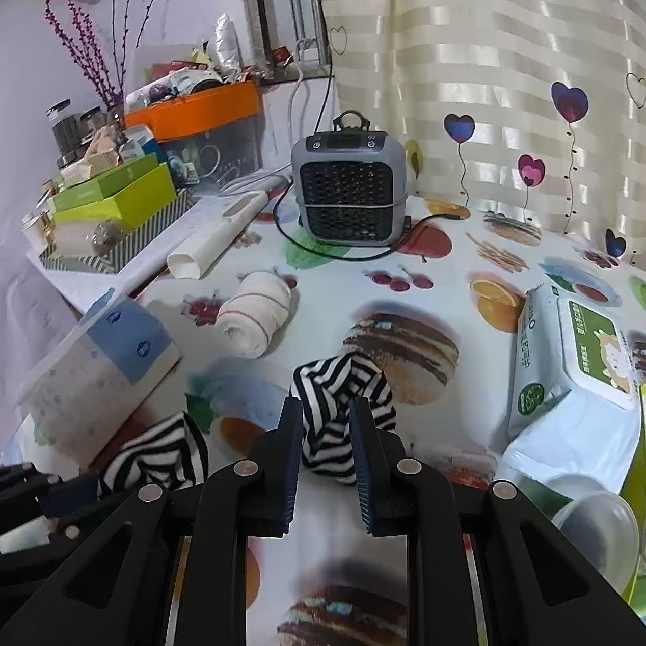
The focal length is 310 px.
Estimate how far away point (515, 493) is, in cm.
6.2
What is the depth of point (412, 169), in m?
0.458
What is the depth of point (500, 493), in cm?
6.4
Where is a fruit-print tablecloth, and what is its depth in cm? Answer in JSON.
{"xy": [427, 293], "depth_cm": 29.2}
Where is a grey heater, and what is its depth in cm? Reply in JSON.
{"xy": [350, 191], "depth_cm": 29.4}
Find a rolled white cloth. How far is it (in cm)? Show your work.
Pixel: (256, 313)
Edge pixels: (229, 297), (277, 331)
Size in the image = √((277 − 229)² + (331 − 297)²) = 59 px
Physical size ≈ 4.7 cm
Distance from the camera = focal length × physical size ÷ size in the image = 310 × 4.7 ÷ 59 = 24.7 cm
